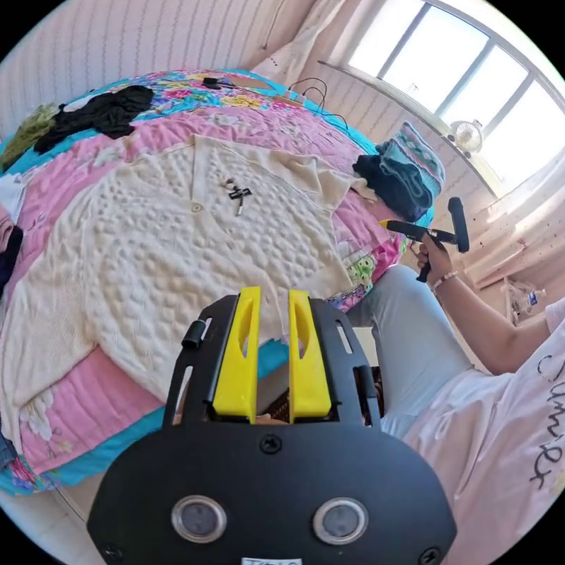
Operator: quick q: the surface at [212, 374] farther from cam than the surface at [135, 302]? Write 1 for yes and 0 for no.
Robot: 0
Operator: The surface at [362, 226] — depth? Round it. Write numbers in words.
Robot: fifty-six centimetres
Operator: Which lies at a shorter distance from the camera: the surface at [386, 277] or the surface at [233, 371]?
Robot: the surface at [233, 371]
